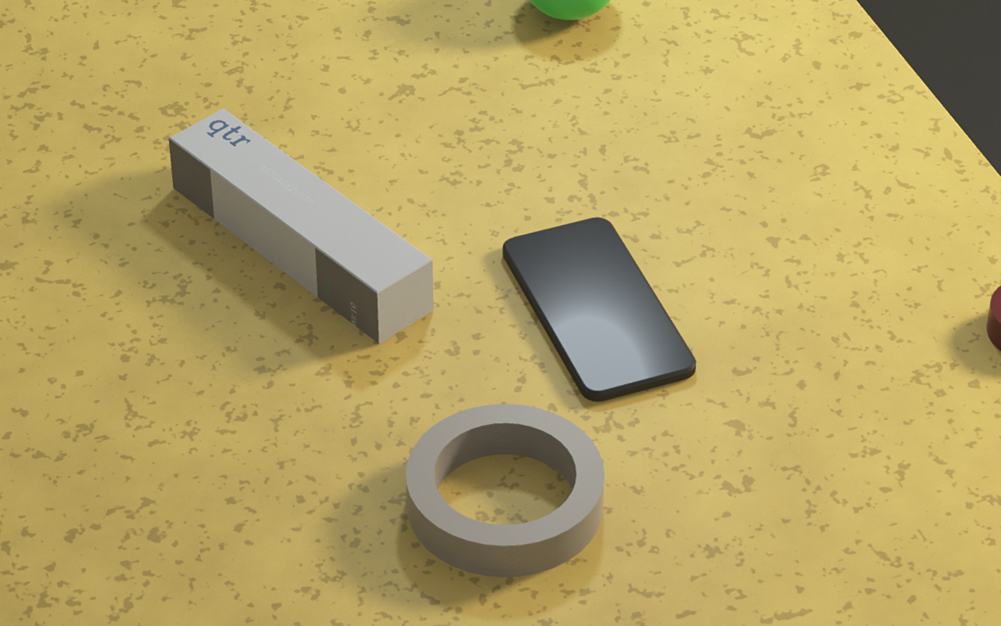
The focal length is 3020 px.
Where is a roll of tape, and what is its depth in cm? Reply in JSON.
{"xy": [510, 541], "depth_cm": 156.8}
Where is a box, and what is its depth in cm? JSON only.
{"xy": [303, 225], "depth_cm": 172.9}
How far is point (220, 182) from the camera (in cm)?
176.6
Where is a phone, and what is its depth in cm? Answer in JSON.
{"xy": [598, 309], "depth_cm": 172.4}
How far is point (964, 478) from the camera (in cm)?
163.6
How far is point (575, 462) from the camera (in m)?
1.611
